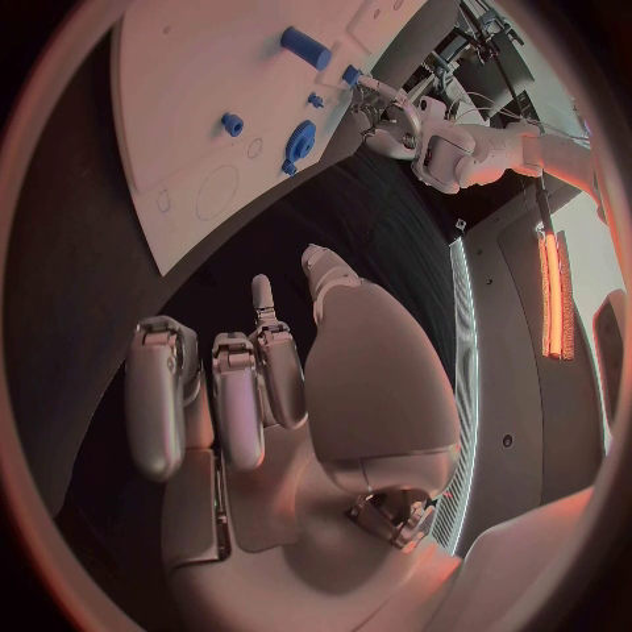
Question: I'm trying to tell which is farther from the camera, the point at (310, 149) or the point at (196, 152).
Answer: The point at (310, 149).

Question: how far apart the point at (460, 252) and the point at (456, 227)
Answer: 0.356 m.

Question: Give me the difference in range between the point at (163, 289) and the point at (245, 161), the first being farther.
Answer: 0.029 m.

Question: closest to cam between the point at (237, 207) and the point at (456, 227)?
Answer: The point at (237, 207).

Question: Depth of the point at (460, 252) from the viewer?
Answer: 2.236 m.

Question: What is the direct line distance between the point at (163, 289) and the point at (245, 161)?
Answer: 0.182 m.

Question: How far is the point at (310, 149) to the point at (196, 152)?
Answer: 0.202 m.

